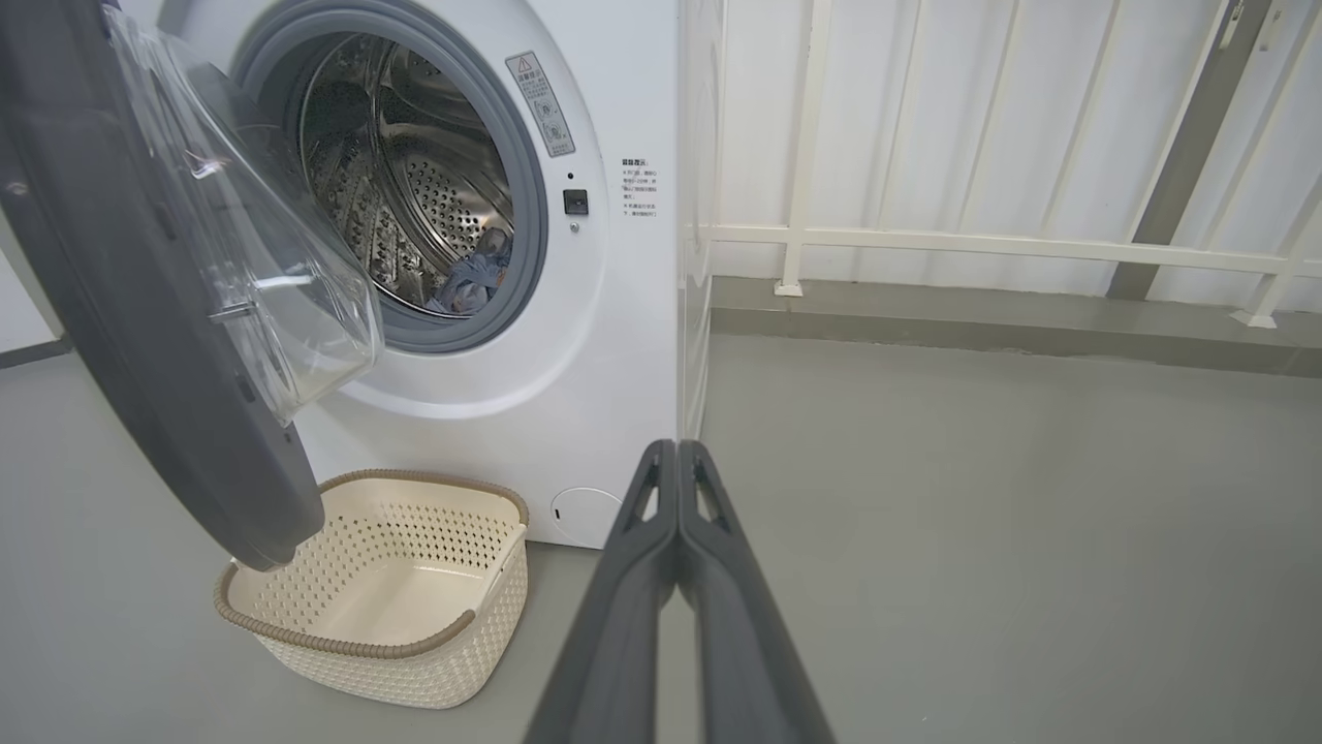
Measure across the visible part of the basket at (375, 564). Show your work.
True size ≈ 23.5 cm
Edges: (350, 692), (394, 471)
Size in the image = sqrt((394 - 350)^2 + (692 - 471)^2) = 225 px
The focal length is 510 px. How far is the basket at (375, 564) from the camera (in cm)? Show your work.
Distance from the camera = focal length * true size / size in the image = 510 * 23.5 / 225 = 53.3 cm
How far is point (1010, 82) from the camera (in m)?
1.005
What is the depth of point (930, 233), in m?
1.126
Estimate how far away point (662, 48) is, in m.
0.360
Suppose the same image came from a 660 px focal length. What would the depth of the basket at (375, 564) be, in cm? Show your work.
Distance from the camera = focal length * true size / size in the image = 660 * 23.5 / 225 = 68.9 cm
